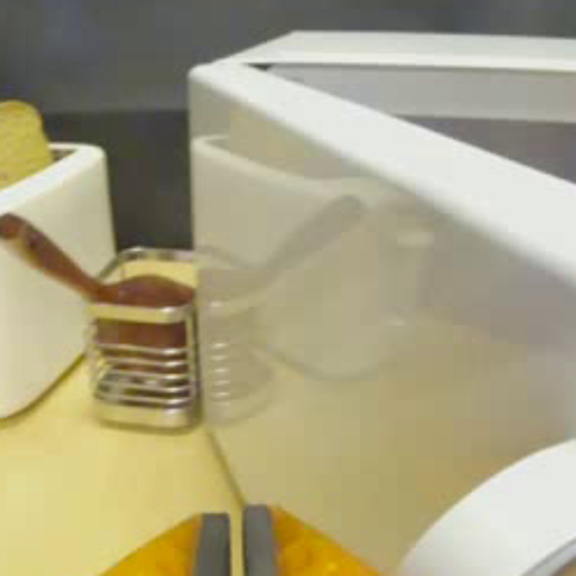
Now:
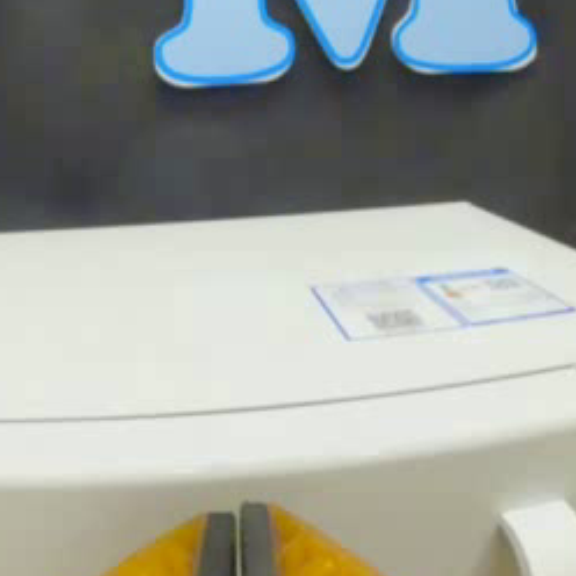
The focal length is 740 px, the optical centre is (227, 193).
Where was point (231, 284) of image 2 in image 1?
out of view
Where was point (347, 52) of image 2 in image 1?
out of view
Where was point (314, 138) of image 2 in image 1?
out of view
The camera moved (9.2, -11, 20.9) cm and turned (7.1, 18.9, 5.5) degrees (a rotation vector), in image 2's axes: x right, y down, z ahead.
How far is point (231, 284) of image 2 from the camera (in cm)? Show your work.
Same point in image 1: out of view, so can't triangulate
Depth ≈ 31.0 cm
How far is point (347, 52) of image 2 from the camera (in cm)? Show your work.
Same point in image 1: out of view, so can't triangulate
Depth ≈ 60.6 cm
